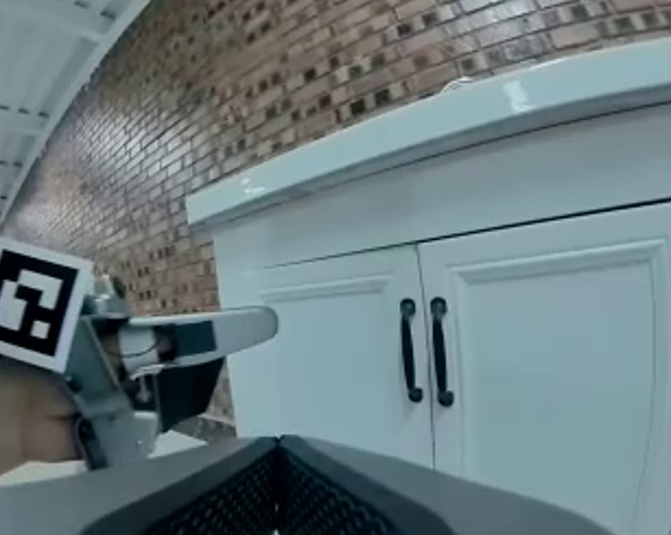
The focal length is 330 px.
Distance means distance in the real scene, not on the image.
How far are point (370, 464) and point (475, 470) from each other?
34.2cm

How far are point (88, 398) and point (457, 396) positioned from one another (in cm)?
34.9

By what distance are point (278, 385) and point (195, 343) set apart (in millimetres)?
314

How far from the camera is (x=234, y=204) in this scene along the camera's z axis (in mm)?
461

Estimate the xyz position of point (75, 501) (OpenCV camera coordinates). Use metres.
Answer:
(-0.057, 0.054, 0.050)

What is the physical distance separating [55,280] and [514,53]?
0.95m

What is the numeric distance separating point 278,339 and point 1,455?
377 millimetres

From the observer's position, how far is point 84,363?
0.489 ft

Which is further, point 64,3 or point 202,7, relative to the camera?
point 64,3

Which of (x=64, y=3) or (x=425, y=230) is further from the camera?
(x=64, y=3)

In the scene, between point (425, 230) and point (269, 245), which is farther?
point (269, 245)

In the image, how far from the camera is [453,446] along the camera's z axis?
0.35 metres

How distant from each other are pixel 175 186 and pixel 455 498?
1.50m

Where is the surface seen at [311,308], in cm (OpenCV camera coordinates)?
(-3.2, 5.7, 45.0)

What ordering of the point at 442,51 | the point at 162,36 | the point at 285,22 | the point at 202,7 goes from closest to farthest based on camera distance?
the point at 442,51 < the point at 285,22 < the point at 202,7 < the point at 162,36

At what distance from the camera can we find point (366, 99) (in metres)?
0.88

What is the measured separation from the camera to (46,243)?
2430 mm

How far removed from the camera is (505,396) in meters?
0.33

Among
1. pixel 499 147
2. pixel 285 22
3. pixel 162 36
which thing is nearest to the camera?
pixel 499 147

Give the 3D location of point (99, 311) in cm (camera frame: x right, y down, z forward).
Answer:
(-13.7, 2.5, 16.1)

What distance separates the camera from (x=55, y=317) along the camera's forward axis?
141 millimetres

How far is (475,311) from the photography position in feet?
1.15

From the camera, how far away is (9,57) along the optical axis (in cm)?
165.7
